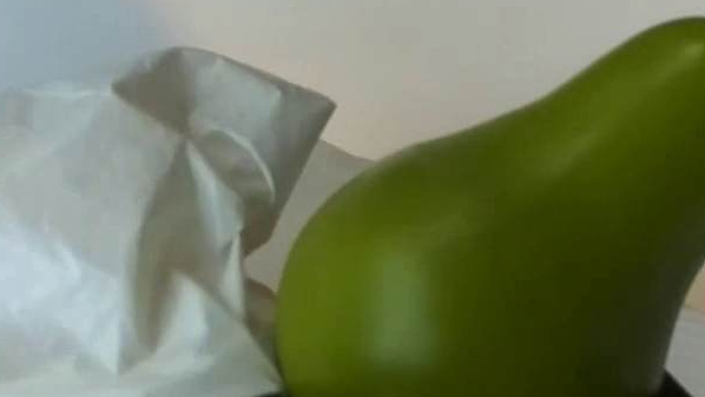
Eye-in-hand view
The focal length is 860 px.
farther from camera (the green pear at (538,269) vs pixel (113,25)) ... Pixel (113,25).
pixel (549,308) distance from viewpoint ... 12.9 centimeters.
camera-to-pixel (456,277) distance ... 12.7 centimeters.
